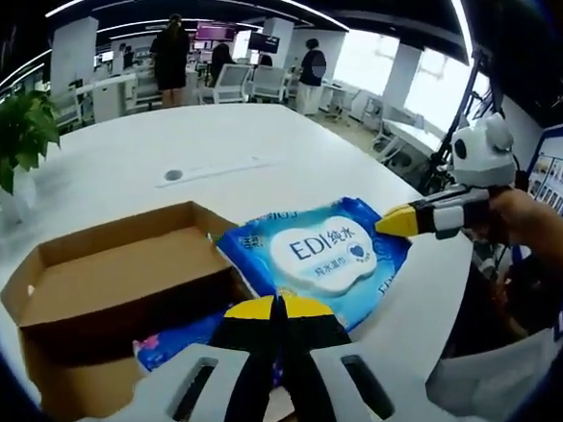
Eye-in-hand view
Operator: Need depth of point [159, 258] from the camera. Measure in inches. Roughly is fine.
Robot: 8
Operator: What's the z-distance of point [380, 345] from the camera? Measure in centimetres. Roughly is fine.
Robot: 22
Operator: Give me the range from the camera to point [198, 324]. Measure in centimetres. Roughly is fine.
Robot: 17
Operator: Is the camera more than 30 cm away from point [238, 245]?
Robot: No.
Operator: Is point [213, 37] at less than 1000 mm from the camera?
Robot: No.
